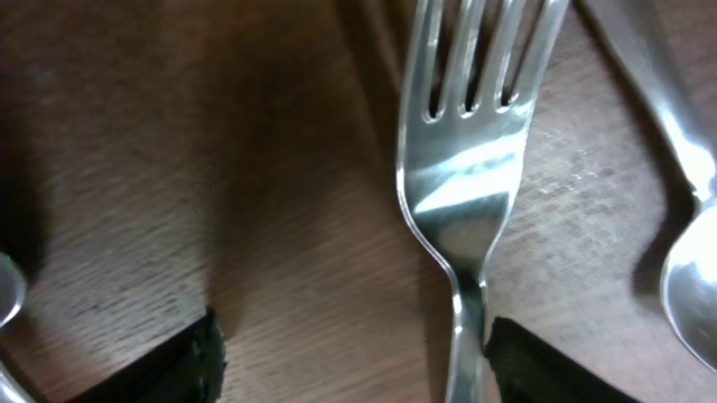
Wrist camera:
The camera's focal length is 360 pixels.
how do i move the hand so it points straight at the big silver metal spoon at (625,17), left/right and up/down
A. 5.0 centimeters left / 7.4 centimeters up
B. 5.0 centimeters right / 7.4 centimeters down
C. 5.0 centimeters left / 7.4 centimeters down
D. 5.0 centimeters right / 7.4 centimeters up
D
how do i move the hand so it points straight at the fork at (462,146), left/right and up/down
A. 2.2 centimeters right / 5.1 centimeters up
B. 2.2 centimeters left / 5.1 centimeters up
C. 2.2 centimeters right / 5.1 centimeters down
D. 2.2 centimeters left / 5.1 centimeters down
A
